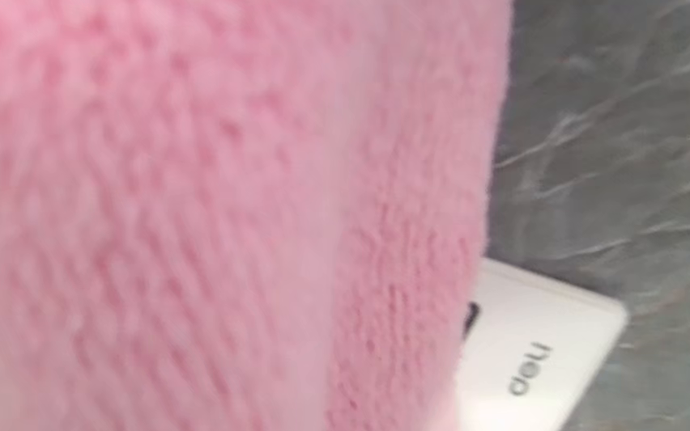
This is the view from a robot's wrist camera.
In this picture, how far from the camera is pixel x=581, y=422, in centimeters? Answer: Pixel x=581, y=422 is at a depth of 13.2 centimeters.
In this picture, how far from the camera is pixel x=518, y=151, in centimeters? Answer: Pixel x=518, y=151 is at a depth of 11.7 centimeters.
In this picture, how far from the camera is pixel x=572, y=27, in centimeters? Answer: Pixel x=572, y=27 is at a depth of 11.5 centimeters.
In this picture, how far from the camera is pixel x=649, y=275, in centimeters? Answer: Pixel x=649, y=275 is at a depth of 12.8 centimeters.
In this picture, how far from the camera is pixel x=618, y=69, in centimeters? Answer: Pixel x=618, y=69 is at a depth of 11.8 centimeters.
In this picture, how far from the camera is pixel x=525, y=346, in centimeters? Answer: Pixel x=525, y=346 is at a depth of 12.4 centimeters.
